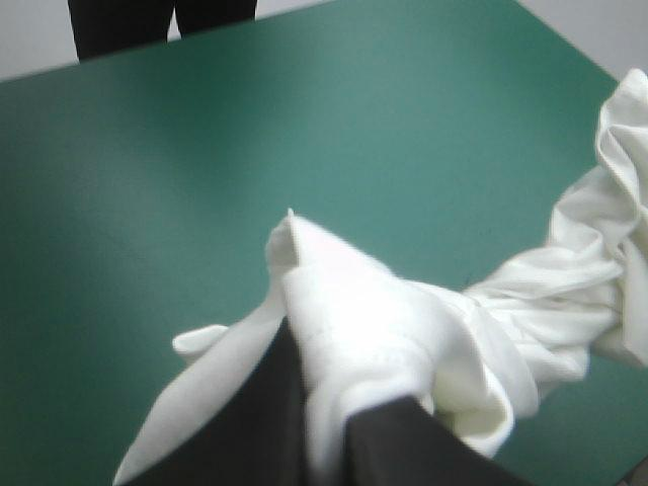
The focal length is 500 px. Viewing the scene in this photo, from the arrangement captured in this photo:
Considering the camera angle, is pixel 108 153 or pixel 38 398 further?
pixel 108 153

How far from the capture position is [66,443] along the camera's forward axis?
16.60 inches

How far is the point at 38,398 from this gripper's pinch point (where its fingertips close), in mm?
422

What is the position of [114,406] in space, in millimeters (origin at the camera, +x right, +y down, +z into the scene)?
(-179, 165, 443)

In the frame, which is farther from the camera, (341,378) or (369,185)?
(369,185)

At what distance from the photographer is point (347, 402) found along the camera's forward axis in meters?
0.079

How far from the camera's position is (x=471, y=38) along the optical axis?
0.804m

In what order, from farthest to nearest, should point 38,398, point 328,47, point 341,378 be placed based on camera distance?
point 328,47 → point 38,398 → point 341,378

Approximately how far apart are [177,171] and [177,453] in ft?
1.835

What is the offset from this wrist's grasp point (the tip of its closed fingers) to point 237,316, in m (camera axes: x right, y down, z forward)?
(-0.084, 0.067, 0.380)

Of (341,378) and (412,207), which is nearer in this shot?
(341,378)

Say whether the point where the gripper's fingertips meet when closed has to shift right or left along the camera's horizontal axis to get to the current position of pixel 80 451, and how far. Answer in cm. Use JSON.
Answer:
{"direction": "left", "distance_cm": 20.0}

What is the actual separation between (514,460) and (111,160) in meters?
0.528

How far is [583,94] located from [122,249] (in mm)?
677

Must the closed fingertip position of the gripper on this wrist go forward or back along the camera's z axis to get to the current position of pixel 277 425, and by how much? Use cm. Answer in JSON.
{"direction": "back", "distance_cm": 4.8}

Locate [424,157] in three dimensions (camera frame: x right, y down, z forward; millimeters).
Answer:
(136, -79, 649)

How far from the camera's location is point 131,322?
1.598 feet

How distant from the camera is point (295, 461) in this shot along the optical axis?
0.214ft

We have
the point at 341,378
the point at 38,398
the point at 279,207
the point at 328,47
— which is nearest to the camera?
the point at 341,378

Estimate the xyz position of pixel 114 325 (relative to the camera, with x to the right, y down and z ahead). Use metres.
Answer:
(-0.196, 0.103, 0.483)

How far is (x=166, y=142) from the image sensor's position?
0.620 metres

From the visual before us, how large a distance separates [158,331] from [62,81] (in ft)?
1.253

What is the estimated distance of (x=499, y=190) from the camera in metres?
0.630

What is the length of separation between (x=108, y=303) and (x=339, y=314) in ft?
1.476

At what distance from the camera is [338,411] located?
8.1 cm

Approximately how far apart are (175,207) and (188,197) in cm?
1.9

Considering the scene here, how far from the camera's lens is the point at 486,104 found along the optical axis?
28.26 inches
